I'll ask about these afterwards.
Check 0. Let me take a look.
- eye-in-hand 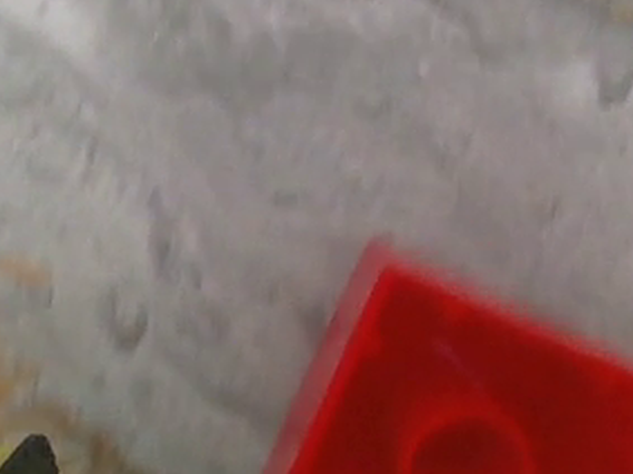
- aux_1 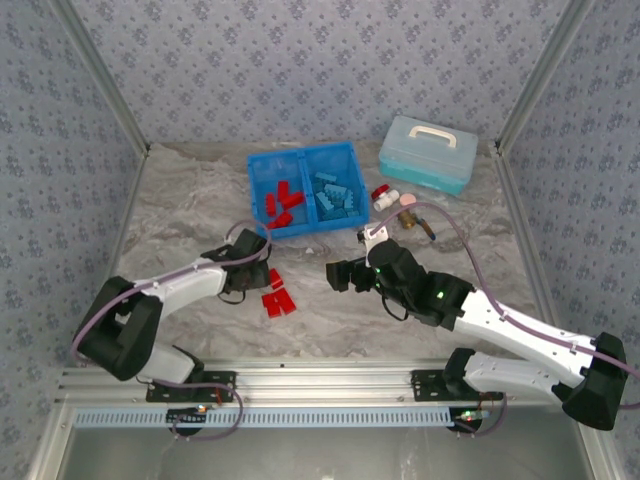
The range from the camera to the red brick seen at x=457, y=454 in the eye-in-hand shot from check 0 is 8.6 centimetres.
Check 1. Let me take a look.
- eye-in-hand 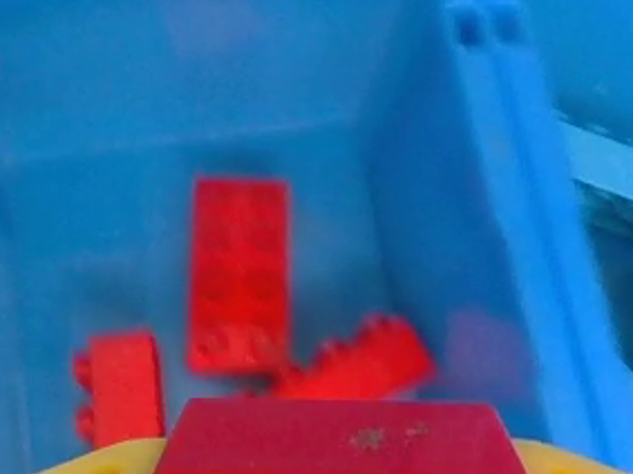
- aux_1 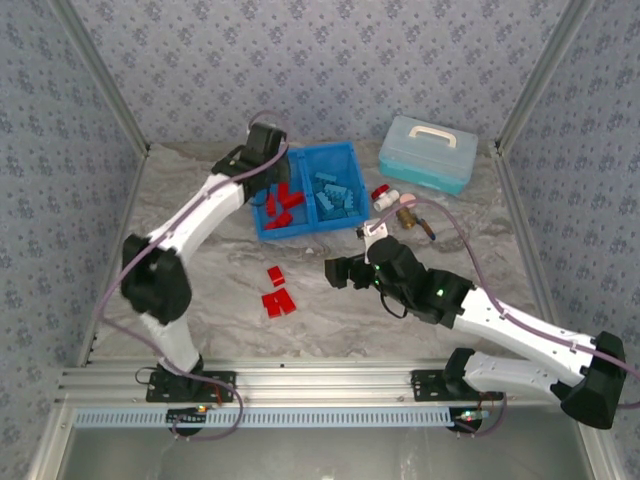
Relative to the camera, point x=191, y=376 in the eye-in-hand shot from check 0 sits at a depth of 10.6 centimetres.
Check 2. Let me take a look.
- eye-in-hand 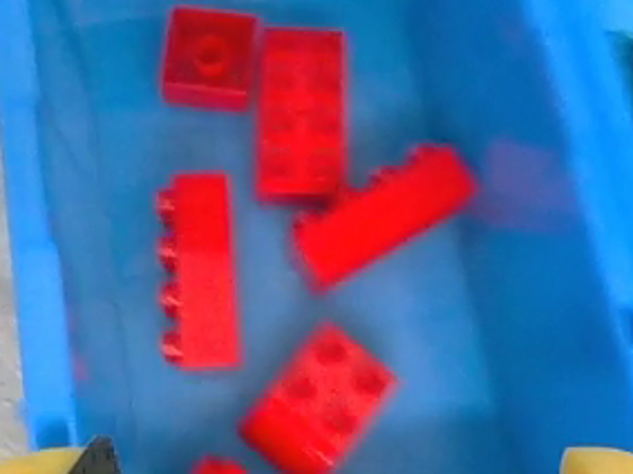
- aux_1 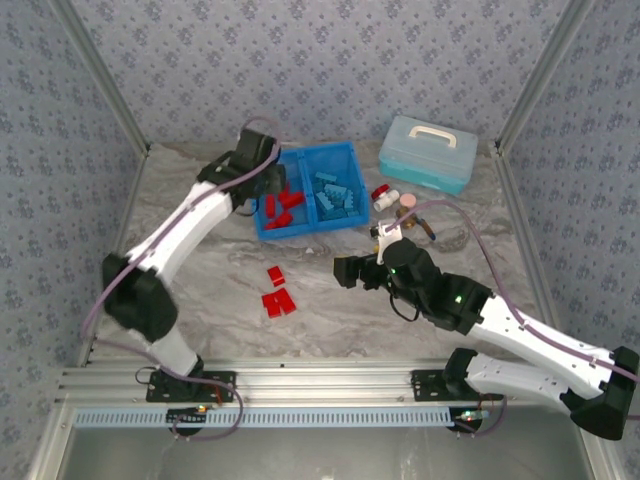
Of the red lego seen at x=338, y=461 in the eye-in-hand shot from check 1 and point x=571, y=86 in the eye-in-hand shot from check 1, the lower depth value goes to the red lego seen at x=338, y=461 in the eye-in-hand shot from check 1.
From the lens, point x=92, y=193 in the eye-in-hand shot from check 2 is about 29.2 centimetres away.
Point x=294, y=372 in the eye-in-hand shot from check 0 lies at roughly 10.6 centimetres from the camera.
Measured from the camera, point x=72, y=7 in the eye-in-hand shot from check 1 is 22.3 centimetres away.
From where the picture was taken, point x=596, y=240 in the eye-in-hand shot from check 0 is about 10.5 centimetres away.
